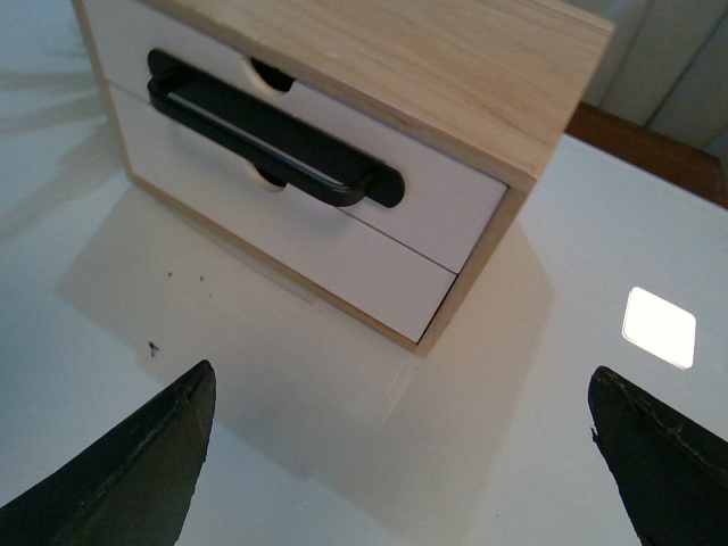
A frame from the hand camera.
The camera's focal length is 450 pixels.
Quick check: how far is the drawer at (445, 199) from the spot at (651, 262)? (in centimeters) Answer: 41.3cm
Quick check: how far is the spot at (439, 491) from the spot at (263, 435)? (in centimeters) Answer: 14.1cm
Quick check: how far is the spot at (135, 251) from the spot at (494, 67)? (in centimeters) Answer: 34.0cm
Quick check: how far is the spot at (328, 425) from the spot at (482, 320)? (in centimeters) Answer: 18.5cm
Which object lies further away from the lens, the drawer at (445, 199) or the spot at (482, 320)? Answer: The spot at (482, 320)
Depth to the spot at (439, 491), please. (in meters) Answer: 0.344m
